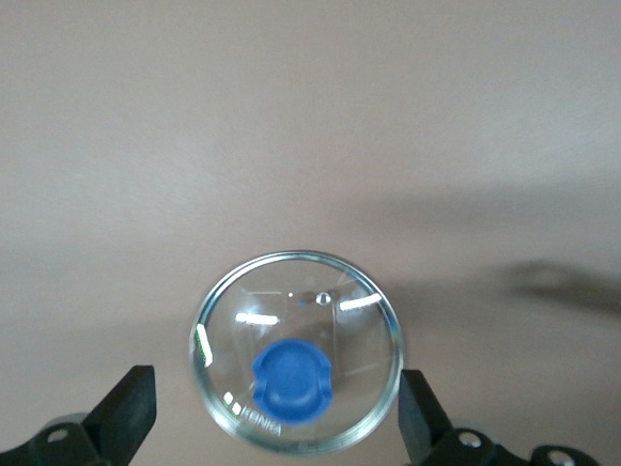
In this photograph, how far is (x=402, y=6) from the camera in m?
0.315

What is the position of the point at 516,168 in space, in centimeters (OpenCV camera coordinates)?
(16.1, -5.1, 32.5)

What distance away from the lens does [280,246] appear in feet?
1.088

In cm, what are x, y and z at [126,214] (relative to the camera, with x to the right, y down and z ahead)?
(-14.9, -1.5, 33.1)

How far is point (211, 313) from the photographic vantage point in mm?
336

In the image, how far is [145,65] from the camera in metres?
0.321

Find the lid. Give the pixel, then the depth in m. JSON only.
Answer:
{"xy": [295, 348], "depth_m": 0.285}

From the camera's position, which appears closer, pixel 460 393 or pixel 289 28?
pixel 289 28

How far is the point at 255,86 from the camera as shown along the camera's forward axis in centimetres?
32.1

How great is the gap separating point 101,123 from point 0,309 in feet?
0.586

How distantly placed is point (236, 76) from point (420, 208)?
0.177 metres

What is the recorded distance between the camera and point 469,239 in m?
0.330

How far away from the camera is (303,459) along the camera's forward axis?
0.348 m

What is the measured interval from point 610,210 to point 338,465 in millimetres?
303

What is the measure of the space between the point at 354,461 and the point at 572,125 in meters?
0.322

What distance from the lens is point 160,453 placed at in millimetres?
349
